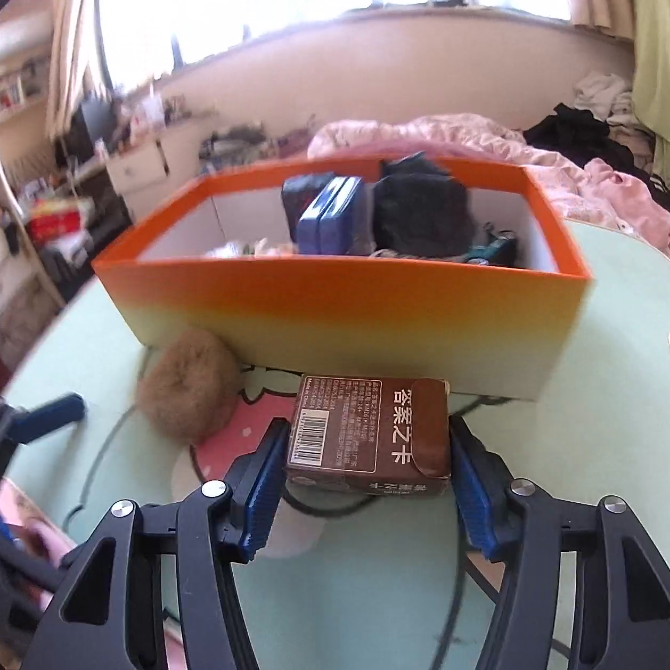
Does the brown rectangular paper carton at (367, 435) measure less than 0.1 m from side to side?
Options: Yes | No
Yes
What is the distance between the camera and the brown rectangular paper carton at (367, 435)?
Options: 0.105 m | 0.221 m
0.105 m
